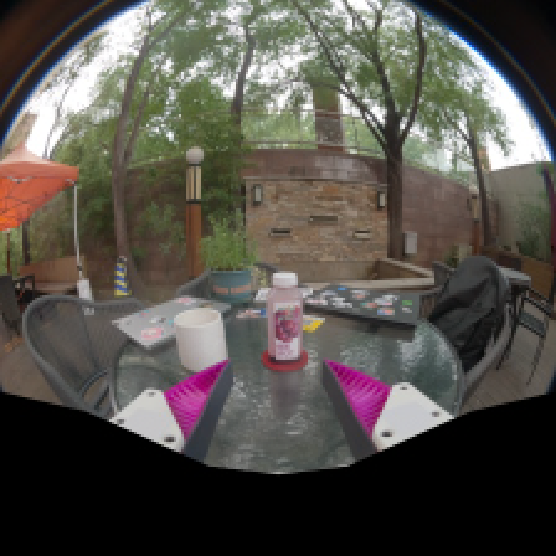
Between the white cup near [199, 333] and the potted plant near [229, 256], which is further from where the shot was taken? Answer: the potted plant
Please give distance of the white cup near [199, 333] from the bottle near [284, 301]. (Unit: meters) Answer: 0.150 m
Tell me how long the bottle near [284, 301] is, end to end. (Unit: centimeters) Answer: 15.7 cm
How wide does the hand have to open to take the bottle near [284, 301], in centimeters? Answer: 5.5 cm
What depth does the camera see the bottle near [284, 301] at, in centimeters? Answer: 36.4 cm
